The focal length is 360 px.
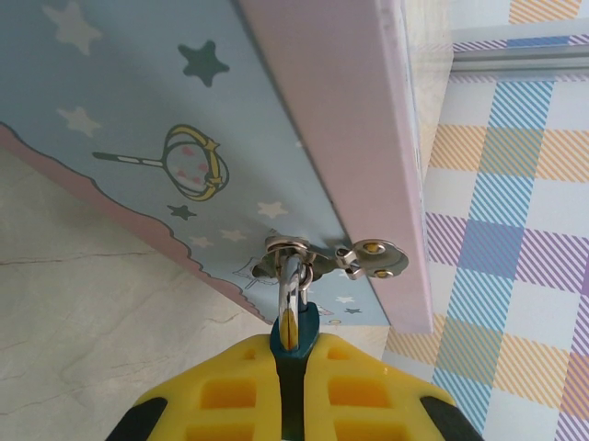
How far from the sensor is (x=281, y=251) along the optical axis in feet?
0.30

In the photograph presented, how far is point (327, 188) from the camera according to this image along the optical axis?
0.07 metres

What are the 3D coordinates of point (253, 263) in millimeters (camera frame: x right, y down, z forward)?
(-11, 12, 109)

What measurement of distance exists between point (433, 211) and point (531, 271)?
0.604ft

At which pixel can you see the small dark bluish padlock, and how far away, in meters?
[304, 323], 0.083 meters

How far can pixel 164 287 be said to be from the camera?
0.16 m

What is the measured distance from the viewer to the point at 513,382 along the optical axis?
56.1 centimetres

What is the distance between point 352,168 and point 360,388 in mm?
43

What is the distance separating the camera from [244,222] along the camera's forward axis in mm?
89

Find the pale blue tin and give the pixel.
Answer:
[138, 100]

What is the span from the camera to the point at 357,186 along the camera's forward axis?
72 millimetres

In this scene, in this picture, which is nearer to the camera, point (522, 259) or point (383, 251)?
point (383, 251)

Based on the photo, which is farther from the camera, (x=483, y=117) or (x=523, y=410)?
(x=483, y=117)

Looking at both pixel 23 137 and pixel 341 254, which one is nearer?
pixel 23 137

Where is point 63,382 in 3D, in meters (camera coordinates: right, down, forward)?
(-0.082, 0.059, 0.131)

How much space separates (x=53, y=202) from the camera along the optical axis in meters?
0.12

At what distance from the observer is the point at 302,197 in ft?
0.25

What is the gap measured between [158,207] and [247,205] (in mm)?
24

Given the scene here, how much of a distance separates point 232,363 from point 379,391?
3.0 centimetres
